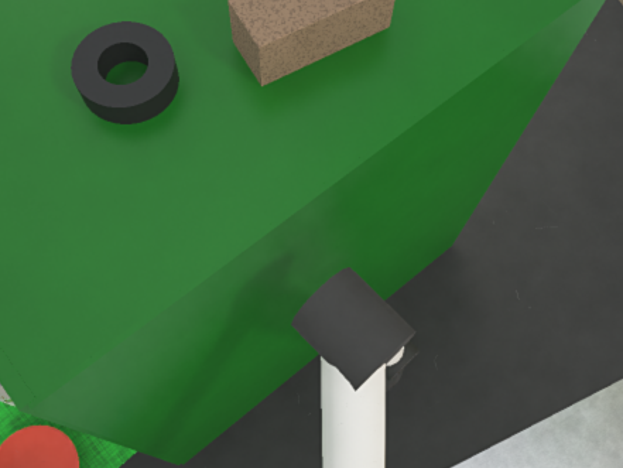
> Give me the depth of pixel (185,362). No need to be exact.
Estimated at 49 cm.
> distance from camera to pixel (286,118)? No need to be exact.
I'd estimate 43 cm.
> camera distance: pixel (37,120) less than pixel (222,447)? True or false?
True.
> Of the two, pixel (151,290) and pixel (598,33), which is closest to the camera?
pixel (151,290)
